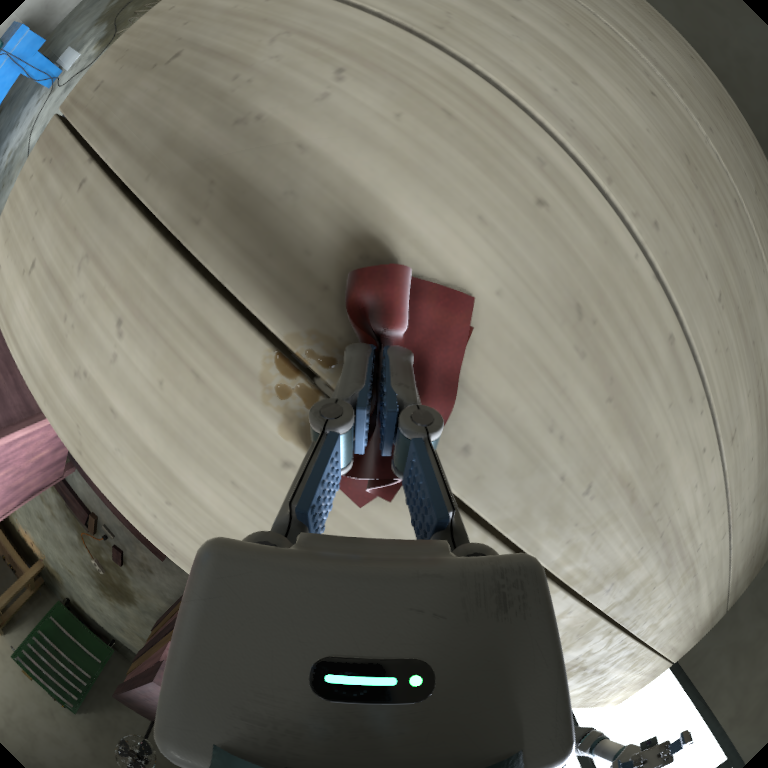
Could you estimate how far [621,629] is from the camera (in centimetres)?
23.0

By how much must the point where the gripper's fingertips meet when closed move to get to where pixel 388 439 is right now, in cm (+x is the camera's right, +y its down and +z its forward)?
(0.5, 2.0, -2.2)

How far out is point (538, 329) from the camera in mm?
152

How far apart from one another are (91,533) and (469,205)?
2.176m

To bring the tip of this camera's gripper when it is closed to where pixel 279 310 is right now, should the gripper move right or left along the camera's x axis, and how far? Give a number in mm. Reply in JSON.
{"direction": "left", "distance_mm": 48}

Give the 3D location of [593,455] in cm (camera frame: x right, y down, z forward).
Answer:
(13.4, 4.6, 16.8)

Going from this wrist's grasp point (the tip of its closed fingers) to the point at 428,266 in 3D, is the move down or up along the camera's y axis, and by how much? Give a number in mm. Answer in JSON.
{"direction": "up", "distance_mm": 57}

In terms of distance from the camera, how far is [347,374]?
12.0cm

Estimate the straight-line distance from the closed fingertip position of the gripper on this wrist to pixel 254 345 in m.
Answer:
0.067

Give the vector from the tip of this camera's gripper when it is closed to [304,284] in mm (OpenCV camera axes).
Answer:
(-35, -49, 9)

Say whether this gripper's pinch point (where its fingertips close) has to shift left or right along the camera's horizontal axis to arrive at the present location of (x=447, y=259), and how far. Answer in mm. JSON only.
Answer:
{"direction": "right", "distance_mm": 34}

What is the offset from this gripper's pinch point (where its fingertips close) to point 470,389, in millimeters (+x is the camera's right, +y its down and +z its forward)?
(47, 2, 21)

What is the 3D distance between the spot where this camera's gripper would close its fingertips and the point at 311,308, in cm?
5.0

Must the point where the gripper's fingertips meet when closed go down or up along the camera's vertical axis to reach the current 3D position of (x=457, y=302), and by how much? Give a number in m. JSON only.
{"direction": "up", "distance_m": 0.039}

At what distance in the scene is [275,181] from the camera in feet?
0.436

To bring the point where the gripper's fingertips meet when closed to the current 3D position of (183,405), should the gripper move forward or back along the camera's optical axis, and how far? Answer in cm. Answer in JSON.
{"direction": "forward", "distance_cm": 2.0}

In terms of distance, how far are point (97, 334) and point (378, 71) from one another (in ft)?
0.777

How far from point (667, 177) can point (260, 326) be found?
0.299 meters

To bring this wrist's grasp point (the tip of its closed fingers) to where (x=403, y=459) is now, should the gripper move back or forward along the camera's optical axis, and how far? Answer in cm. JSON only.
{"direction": "back", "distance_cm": 3.0}

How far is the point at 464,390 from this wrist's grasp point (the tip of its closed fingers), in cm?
4.9
